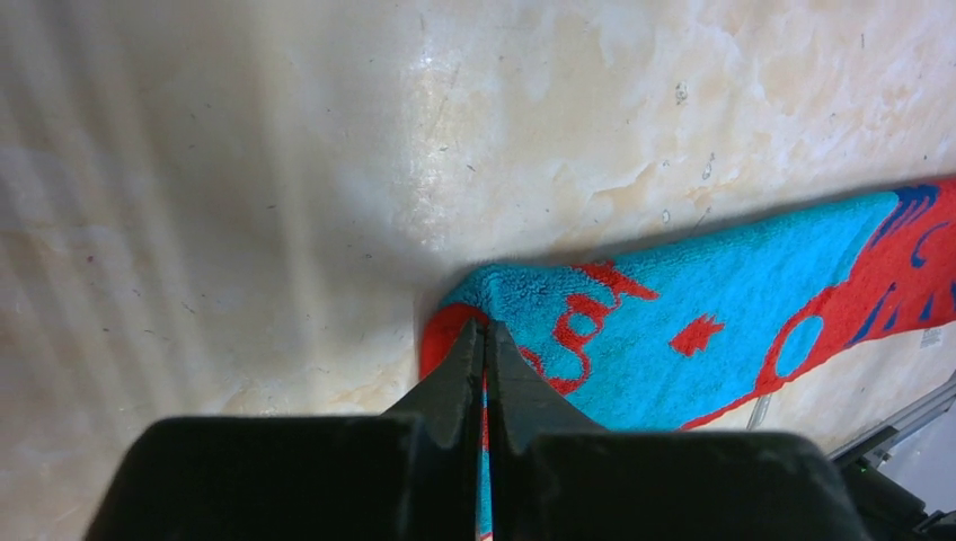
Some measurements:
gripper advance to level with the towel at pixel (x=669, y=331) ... 35 mm
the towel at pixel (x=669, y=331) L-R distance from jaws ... right by 80 mm
